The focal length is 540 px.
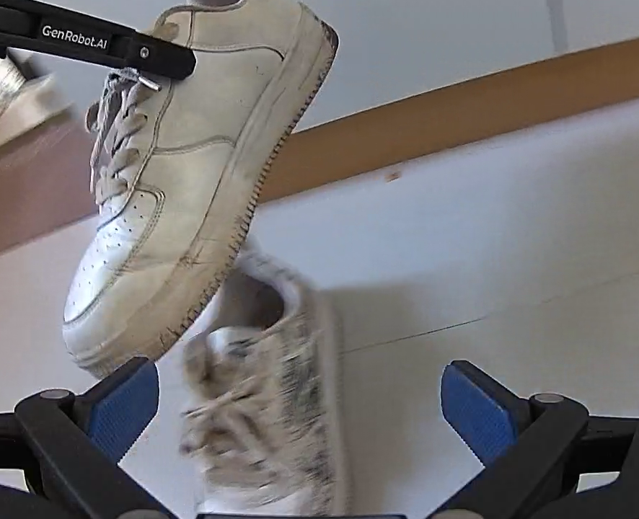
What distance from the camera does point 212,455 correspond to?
0.365 meters

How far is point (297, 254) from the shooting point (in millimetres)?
576

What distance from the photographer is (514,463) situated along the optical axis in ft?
0.241

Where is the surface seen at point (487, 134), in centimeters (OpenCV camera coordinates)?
(18.8, -13.8, 56.6)

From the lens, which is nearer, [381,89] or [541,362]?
[541,362]

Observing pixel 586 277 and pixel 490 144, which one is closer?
pixel 586 277

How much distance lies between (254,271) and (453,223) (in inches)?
8.16

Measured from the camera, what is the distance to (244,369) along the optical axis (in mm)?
384

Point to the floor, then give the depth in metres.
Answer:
[490,243], 0.494 metres

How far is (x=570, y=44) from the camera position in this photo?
467mm

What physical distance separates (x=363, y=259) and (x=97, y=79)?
0.323 m

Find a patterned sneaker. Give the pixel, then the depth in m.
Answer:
[266,386], 0.377 m

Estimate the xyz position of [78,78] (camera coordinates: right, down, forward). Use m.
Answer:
(-0.239, -0.179, 0.475)

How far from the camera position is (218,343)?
0.407 metres

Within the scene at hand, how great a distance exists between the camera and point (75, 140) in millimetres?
986

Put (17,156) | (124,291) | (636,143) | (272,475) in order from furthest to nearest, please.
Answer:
1. (17,156)
2. (636,143)
3. (272,475)
4. (124,291)

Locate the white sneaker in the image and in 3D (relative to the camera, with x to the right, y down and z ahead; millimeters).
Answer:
(195, 179), at (-64, -41, 269)

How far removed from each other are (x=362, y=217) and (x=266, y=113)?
0.980 ft

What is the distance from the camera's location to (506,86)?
51.3 cm

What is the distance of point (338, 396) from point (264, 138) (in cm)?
24.6
